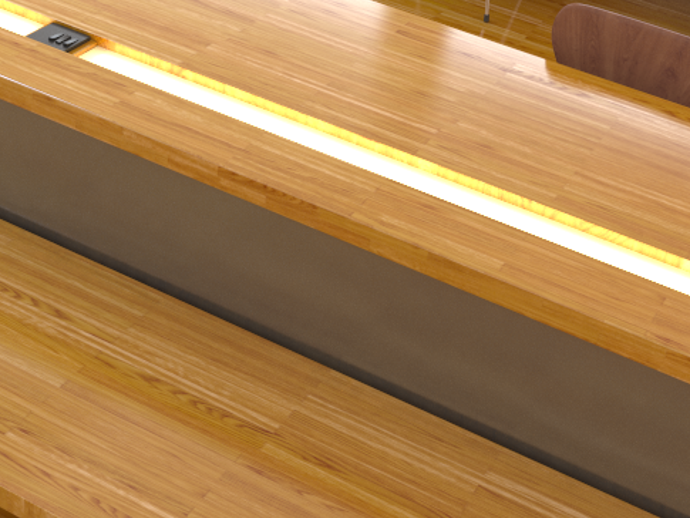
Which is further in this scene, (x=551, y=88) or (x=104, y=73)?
(x=551, y=88)

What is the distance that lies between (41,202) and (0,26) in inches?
14.4

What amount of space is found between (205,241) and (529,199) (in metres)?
0.57

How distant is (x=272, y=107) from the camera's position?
2.28m

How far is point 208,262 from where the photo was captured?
2227 mm

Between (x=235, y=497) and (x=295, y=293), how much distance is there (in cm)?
39

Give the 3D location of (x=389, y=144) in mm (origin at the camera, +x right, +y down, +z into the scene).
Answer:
(77, -201, 2206)

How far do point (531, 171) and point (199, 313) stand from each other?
0.64 meters

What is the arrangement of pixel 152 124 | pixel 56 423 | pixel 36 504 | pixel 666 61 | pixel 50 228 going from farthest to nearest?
pixel 666 61 → pixel 50 228 → pixel 152 124 → pixel 56 423 → pixel 36 504

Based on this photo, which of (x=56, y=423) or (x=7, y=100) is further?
(x=7, y=100)

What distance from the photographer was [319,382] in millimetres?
2155

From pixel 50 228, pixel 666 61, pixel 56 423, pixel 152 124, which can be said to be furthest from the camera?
pixel 666 61

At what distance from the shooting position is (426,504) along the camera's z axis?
1960 millimetres

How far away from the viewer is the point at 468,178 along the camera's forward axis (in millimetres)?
2155

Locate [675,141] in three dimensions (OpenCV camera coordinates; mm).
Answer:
(615, -219, 2341)

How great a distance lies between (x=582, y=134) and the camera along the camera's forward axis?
7.61ft

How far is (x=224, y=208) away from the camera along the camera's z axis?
2146mm

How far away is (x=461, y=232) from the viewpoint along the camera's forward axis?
201 centimetres

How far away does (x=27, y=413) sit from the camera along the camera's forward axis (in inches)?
79.3

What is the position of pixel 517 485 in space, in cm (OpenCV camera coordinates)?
(27, 36, 201)

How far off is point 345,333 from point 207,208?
0.32 meters

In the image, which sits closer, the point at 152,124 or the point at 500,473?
the point at 500,473

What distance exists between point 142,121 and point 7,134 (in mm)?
310
